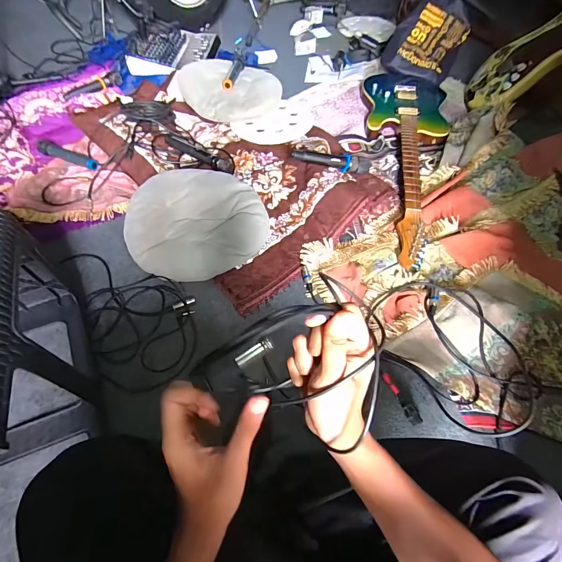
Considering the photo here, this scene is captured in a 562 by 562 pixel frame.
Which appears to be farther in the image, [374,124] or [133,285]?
[374,124]

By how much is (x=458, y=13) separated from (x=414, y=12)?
0.511ft

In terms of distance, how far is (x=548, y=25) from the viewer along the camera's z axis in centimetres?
103.8

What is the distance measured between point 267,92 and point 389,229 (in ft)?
2.277

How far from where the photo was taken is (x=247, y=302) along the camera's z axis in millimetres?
745

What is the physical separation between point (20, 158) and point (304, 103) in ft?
3.316

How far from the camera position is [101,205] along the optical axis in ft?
2.991

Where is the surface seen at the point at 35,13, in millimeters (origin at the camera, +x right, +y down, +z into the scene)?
(-1082, -1171, 1370)

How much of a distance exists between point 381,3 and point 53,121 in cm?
169.6

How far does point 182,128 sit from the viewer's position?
43.08 inches

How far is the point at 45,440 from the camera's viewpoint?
1.855 feet

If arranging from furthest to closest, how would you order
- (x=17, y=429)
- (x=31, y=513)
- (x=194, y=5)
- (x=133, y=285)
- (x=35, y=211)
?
(x=194, y=5) > (x=35, y=211) > (x=133, y=285) > (x=17, y=429) > (x=31, y=513)

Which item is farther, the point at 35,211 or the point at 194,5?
the point at 194,5

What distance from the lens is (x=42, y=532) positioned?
1.045 feet

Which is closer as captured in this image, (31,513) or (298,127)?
(31,513)

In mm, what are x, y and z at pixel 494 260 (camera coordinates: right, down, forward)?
(541, -50, 776)

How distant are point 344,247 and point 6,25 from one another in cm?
173.3

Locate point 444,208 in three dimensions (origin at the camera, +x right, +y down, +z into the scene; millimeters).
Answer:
(458, -202, 864)

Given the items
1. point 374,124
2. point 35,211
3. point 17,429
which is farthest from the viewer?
point 374,124

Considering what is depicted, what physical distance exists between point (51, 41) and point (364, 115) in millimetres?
1454

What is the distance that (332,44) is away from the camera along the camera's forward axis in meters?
1.409

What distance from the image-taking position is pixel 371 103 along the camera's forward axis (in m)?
1.167

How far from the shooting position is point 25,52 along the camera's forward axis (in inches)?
52.93
